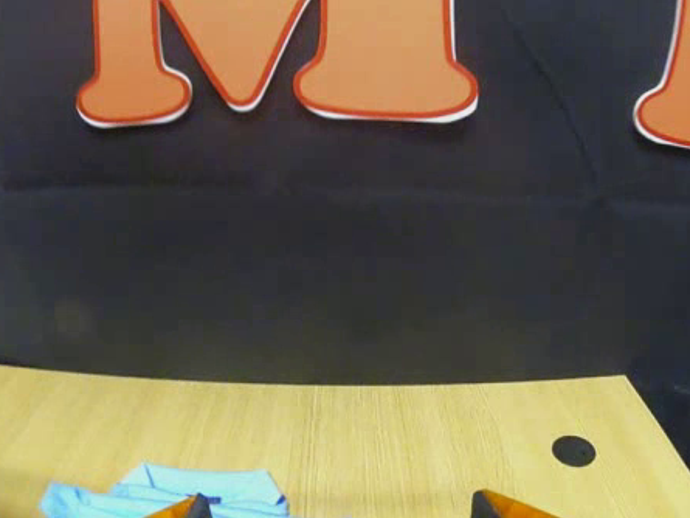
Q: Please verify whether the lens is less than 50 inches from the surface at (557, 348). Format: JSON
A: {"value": true}
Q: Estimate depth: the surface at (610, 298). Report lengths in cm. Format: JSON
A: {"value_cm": 53.5}
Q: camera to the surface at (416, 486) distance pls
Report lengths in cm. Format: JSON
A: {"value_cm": 46.8}
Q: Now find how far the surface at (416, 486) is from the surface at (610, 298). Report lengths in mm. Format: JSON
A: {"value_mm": 334}
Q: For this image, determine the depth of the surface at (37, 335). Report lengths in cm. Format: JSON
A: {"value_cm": 57.5}
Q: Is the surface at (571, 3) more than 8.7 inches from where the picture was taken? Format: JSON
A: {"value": true}
